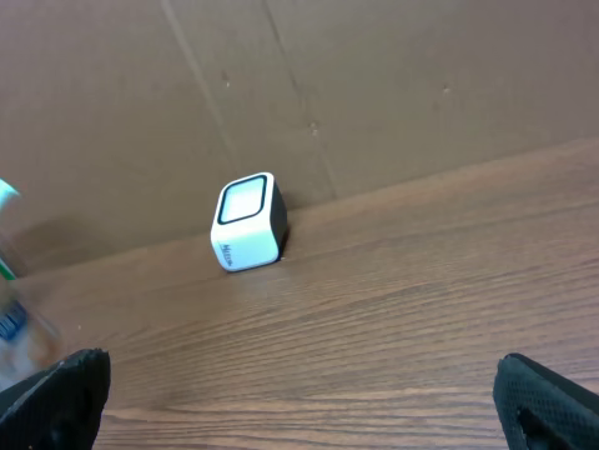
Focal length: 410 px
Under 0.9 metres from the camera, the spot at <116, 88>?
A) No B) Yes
B) Yes
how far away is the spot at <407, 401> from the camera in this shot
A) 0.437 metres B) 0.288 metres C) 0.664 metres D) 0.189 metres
B) 0.288 metres
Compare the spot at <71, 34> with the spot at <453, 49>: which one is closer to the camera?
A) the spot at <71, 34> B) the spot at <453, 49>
B) the spot at <453, 49>
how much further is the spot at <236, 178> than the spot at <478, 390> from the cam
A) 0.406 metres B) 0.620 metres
A) 0.406 metres
